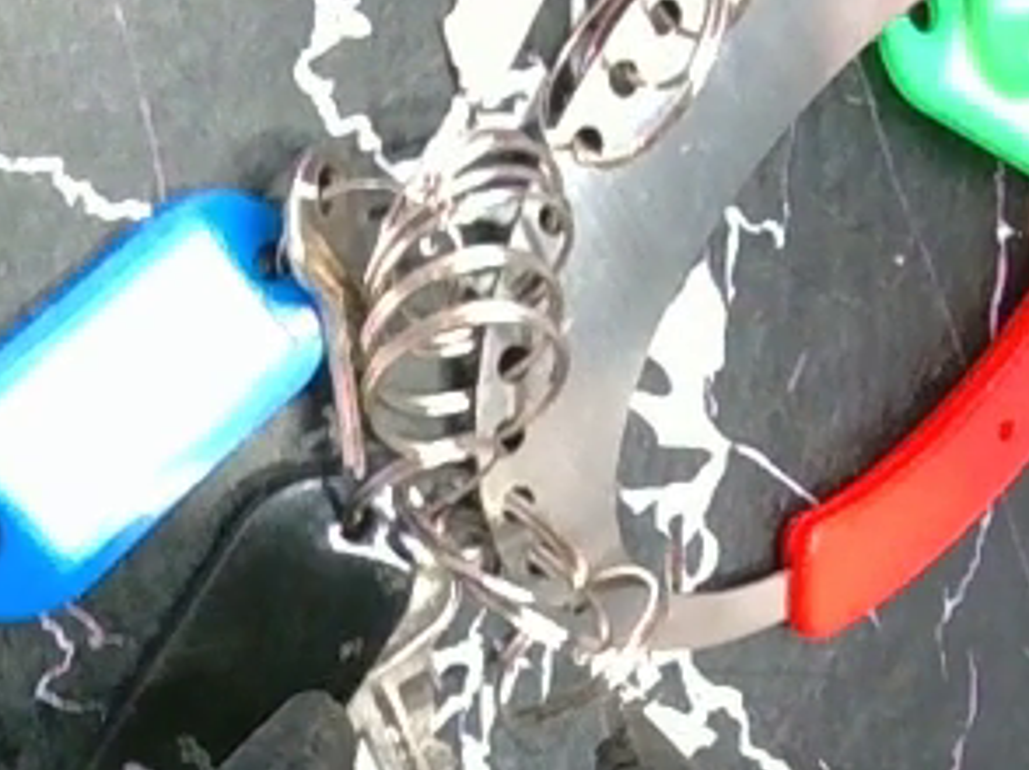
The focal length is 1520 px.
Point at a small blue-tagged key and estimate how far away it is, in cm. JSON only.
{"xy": [57, 449], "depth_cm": 13.9}
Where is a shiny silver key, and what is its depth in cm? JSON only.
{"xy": [390, 712], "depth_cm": 17.0}
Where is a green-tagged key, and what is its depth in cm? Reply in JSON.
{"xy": [995, 57], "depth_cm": 18.6}
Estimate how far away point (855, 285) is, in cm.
19.4
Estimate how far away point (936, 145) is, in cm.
19.6
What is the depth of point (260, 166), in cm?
14.6
